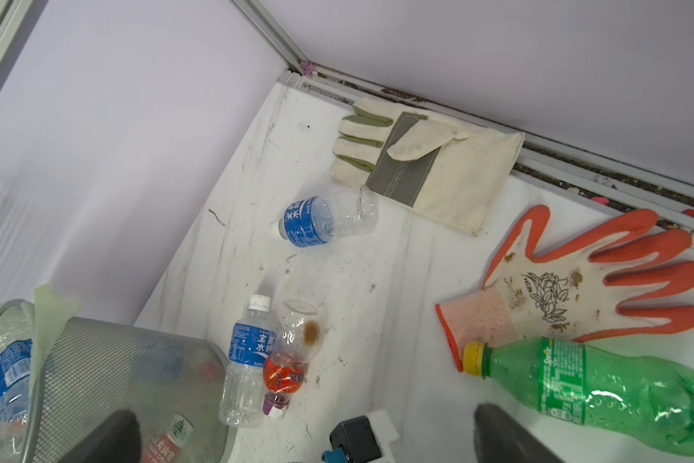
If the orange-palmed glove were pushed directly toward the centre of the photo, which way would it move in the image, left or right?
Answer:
Left
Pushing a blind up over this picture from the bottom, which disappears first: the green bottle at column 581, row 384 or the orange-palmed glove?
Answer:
The green bottle
